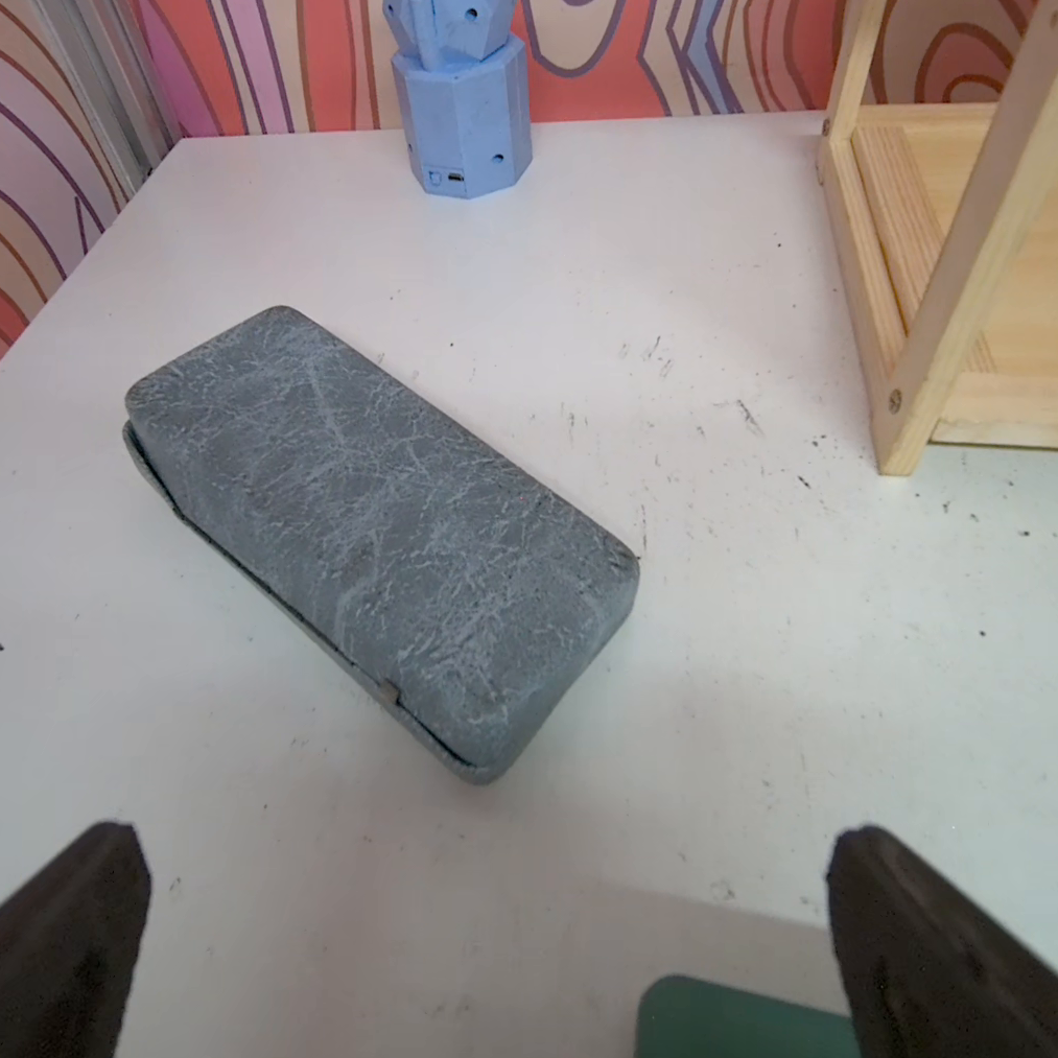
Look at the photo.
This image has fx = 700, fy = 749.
1. Determine whether the grey pouch seen at column 465, row 591 is wider than 9.8 cm.
No
2. distance camera the grey pouch seen at column 465, row 591
17.2 cm
